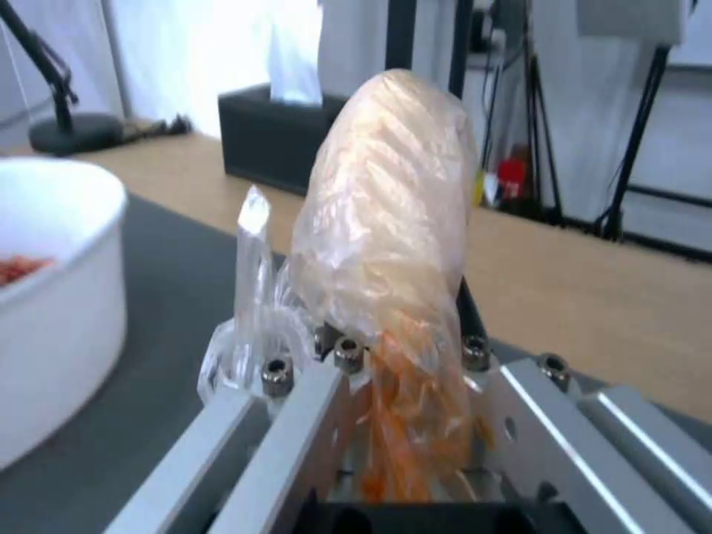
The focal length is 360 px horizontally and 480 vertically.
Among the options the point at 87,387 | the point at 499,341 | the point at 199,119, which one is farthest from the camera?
the point at 199,119

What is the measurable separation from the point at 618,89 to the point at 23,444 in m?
2.81

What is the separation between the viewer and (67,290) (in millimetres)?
224

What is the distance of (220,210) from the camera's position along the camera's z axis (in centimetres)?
50.5

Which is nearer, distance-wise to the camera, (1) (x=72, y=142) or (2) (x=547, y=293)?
(2) (x=547, y=293)

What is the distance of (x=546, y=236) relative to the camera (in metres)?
0.48

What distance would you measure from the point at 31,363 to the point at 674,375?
0.48 meters

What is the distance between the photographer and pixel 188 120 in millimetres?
778

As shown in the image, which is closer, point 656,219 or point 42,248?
point 42,248

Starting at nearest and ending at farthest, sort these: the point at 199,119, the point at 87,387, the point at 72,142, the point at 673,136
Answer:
1. the point at 87,387
2. the point at 72,142
3. the point at 199,119
4. the point at 673,136

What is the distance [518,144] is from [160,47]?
234.0cm

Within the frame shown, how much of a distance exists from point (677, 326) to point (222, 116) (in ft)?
2.00

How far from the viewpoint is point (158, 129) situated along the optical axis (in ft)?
2.39

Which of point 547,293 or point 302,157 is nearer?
point 547,293

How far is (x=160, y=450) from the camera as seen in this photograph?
0.24m

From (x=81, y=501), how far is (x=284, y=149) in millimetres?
401

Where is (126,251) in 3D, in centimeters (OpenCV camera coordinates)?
(-26.8, -1.4, 41.8)

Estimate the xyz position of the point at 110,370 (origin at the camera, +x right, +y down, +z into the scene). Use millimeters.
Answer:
(-195, 61, 284)

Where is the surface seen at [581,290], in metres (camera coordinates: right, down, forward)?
(0.245, 0.019, 0.394)

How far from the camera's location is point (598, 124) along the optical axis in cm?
230.3

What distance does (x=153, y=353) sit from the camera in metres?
0.30

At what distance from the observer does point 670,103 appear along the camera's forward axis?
2.02m

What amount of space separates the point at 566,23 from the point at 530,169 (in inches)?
26.64
